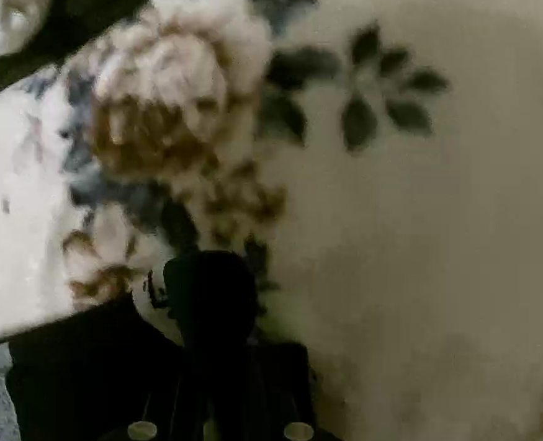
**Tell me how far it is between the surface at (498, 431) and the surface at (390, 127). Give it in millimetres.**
113 mm.

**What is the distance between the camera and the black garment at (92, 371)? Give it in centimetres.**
13.6 cm.

